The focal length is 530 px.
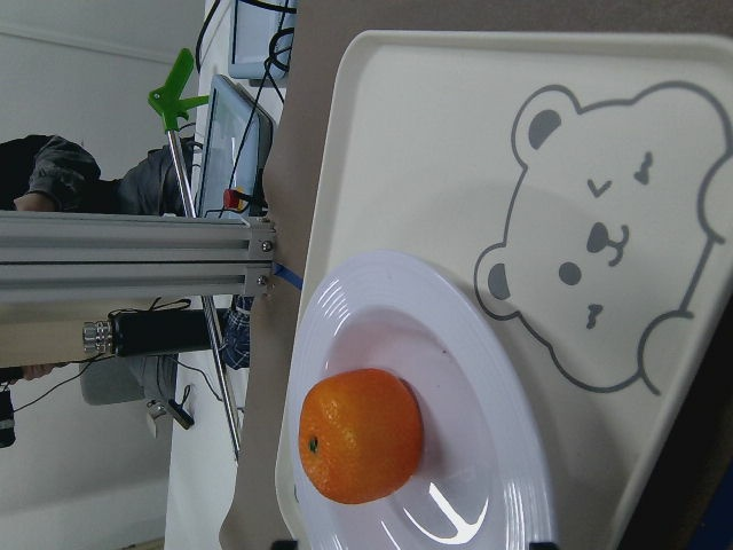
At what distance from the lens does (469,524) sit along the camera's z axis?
0.879 feet

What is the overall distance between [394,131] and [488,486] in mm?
202

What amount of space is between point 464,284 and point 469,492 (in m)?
0.105

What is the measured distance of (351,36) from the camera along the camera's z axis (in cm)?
35.9

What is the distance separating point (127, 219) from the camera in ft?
1.369

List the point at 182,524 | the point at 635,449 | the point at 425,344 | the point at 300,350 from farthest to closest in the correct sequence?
the point at 182,524 > the point at 300,350 > the point at 425,344 > the point at 635,449

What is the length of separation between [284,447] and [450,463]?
0.212 metres

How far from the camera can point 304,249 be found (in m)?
0.426

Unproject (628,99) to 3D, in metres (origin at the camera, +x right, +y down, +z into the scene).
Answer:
(0.094, -0.063, 0.192)

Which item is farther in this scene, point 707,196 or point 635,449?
point 635,449

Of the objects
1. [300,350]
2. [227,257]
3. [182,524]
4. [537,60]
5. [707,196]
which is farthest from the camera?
[182,524]

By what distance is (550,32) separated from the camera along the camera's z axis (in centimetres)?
22.3

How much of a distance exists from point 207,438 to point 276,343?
0.692 meters

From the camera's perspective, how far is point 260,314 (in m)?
0.509

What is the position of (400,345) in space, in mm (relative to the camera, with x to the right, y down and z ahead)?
(19, 43, 315)

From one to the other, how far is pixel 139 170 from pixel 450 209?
4.135 ft

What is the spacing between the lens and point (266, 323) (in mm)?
500

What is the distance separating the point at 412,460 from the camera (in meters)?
0.284

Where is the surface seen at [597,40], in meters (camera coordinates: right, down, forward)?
(0.083, -0.084, 0.191)

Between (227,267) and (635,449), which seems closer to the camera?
(635,449)

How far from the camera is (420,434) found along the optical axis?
29.2 cm

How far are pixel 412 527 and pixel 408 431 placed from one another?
0.224 feet
